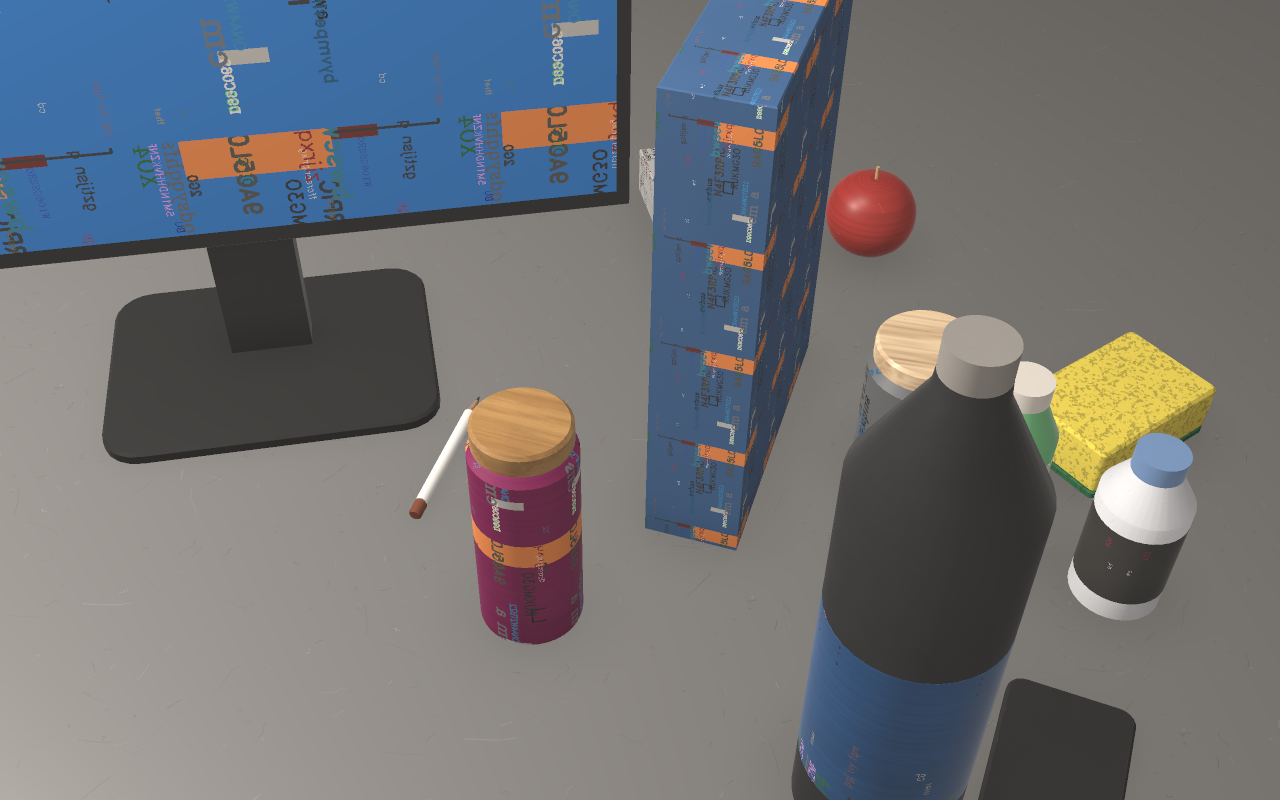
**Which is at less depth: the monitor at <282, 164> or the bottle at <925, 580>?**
the bottle

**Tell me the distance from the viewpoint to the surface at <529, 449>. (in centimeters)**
69.6 centimetres

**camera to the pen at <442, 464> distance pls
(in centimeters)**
89.0 centimetres

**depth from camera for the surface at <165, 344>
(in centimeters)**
96.9 centimetres

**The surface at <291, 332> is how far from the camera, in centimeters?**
96.1 centimetres

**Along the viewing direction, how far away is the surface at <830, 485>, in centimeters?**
89.3 centimetres

